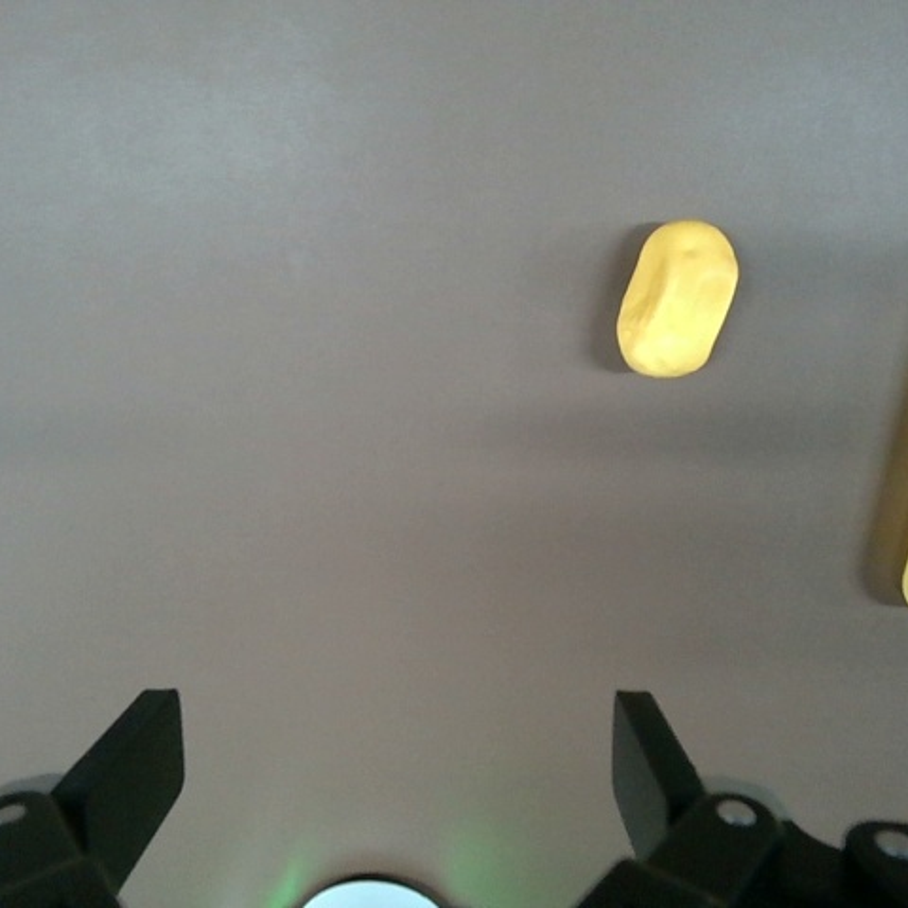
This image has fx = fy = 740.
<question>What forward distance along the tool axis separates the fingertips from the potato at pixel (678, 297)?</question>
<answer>25.2 centimeters</answer>
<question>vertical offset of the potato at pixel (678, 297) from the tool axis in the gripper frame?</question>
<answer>up: 13.1 centimeters</answer>
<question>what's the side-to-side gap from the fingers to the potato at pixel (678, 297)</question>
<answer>right: 13.9 centimeters</answer>
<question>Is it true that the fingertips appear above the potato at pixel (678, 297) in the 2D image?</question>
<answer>no</answer>
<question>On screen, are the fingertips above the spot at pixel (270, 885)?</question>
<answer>yes</answer>
